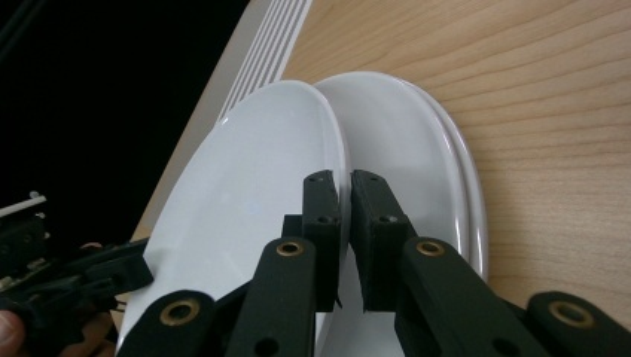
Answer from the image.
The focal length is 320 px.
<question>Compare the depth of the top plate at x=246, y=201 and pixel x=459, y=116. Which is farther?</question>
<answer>top plate at x=246, y=201</answer>
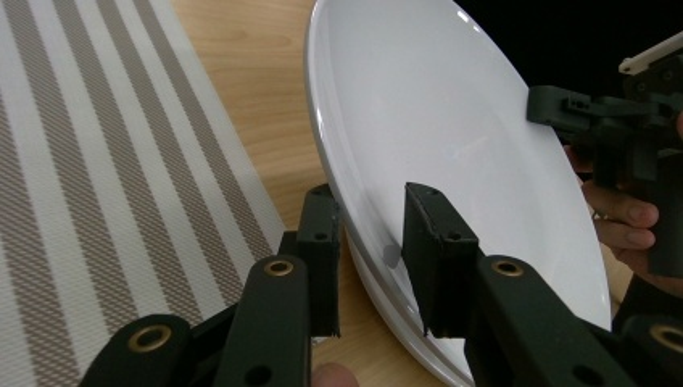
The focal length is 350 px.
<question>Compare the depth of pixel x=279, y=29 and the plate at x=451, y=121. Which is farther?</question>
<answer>pixel x=279, y=29</answer>
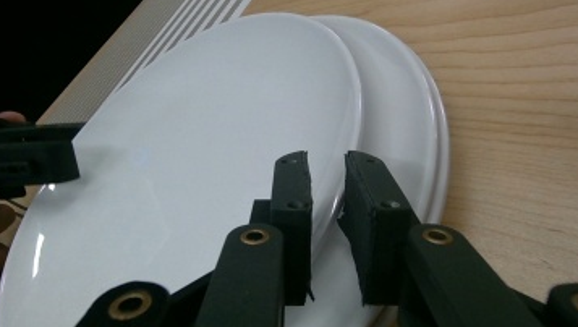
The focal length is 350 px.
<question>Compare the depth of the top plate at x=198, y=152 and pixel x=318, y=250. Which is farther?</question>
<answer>top plate at x=198, y=152</answer>
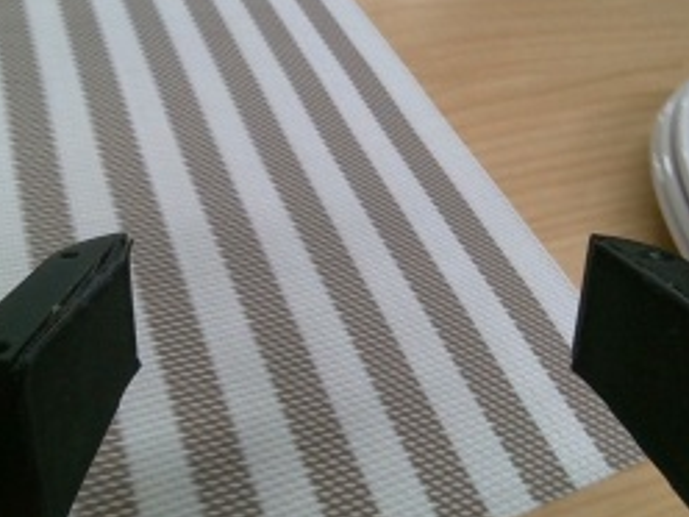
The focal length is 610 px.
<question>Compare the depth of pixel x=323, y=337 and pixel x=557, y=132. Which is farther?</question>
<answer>pixel x=557, y=132</answer>
